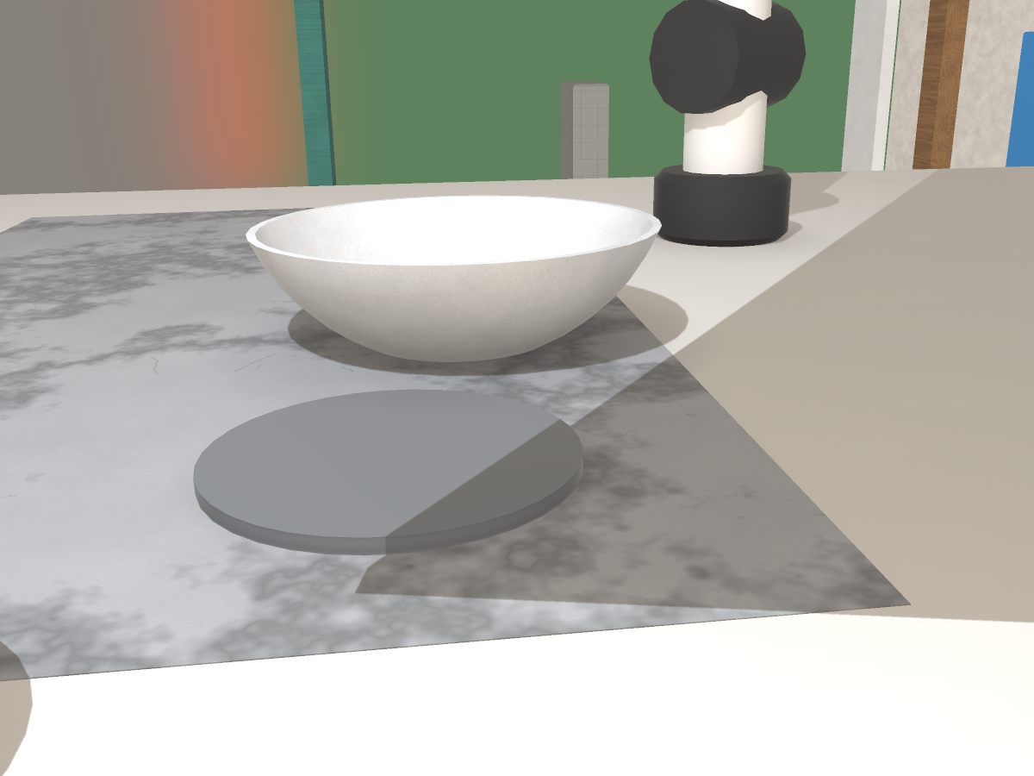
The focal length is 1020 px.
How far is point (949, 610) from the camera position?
18.5 centimetres

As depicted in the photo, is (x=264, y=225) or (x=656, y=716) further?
(x=264, y=225)

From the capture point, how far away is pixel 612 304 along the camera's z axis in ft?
1.330

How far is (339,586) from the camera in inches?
7.72

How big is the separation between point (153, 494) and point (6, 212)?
518 millimetres

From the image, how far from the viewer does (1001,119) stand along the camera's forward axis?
4601 millimetres

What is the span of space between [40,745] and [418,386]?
0.172m

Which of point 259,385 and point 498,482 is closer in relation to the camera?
point 498,482

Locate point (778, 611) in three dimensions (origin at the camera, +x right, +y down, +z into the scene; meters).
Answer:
(0.047, 0.041, 0.185)

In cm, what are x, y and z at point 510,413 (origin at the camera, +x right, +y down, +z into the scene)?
(-0.2, 0.7, 27.5)

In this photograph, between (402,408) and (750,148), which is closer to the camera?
(402,408)

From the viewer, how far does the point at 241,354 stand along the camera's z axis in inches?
13.66

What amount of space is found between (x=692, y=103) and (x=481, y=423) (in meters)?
0.297

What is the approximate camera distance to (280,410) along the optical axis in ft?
0.920

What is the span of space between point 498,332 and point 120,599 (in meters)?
0.149

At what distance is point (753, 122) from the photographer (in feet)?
1.680

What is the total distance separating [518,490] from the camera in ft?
0.747

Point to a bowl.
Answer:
(455, 293)
